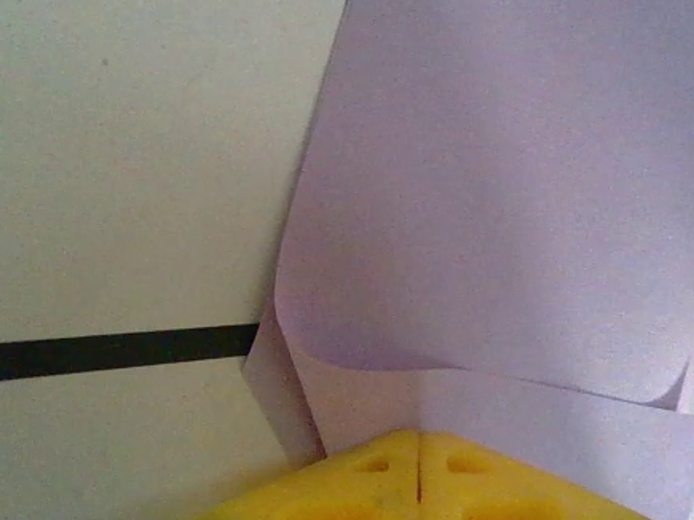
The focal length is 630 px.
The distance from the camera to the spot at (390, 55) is three inches.
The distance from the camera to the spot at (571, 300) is four inches.
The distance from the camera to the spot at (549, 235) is four inches.
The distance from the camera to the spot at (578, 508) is three inches.
